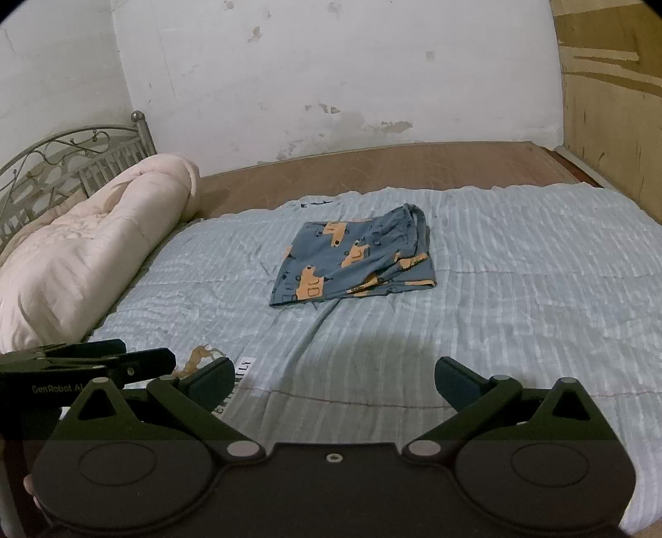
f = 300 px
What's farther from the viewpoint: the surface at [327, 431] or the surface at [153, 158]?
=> The surface at [153, 158]
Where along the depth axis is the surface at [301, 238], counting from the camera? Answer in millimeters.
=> 535 millimeters
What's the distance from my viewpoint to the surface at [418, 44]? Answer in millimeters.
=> 998 millimeters
